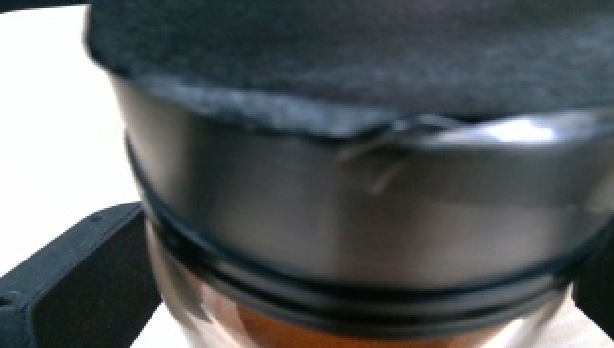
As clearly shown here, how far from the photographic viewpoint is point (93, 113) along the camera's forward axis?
22.2cm

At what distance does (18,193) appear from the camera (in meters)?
0.188

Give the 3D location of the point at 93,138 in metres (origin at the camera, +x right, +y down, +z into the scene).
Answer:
(-0.101, -0.017, 0.209)

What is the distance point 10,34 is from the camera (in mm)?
278

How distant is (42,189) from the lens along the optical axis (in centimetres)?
18.9

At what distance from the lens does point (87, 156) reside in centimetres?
20.2

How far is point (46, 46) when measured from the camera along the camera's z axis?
267 mm

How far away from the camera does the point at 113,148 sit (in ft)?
0.669

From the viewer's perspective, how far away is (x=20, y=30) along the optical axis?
0.922 ft

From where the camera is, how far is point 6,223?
7.00 inches

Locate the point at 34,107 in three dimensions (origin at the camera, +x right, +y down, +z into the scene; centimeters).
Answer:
(-14.0, -3.4, 22.8)

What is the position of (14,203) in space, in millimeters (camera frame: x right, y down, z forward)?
(-123, 13, 184)
